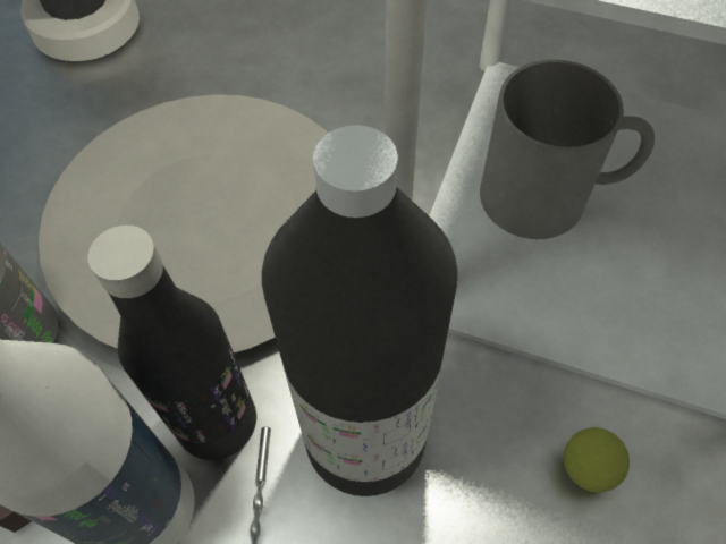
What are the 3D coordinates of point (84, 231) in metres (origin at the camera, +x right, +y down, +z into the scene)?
(-0.234, -0.034, 0.604)

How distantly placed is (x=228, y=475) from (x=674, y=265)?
38.5 cm

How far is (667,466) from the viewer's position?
508 mm

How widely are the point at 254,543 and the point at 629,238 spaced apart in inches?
14.89

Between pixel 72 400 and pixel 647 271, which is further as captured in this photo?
pixel 647 271

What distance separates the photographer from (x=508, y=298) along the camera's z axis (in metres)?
0.570

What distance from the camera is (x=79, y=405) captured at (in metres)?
0.323

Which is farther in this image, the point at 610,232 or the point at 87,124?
the point at 87,124

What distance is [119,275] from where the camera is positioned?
12.80 inches

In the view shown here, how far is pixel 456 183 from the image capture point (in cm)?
63.0

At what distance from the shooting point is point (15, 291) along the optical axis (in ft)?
1.631

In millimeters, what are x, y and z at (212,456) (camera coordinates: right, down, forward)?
(-106, 130, 507)

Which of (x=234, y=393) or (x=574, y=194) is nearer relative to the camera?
(x=234, y=393)

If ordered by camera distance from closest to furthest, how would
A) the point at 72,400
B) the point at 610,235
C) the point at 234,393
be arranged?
the point at 72,400 < the point at 234,393 < the point at 610,235

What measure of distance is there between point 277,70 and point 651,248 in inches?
15.30

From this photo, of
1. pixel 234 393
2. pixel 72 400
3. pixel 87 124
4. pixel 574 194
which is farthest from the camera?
pixel 87 124

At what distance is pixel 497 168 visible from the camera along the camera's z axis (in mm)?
559

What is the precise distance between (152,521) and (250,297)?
19.8 cm

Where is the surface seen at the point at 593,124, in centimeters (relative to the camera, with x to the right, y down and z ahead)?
(18.3, -11.7, 56.9)

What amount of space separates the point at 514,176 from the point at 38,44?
497 mm

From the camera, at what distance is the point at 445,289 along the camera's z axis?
308 mm

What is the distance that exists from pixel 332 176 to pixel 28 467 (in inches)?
7.40

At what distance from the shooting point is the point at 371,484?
47.4 cm
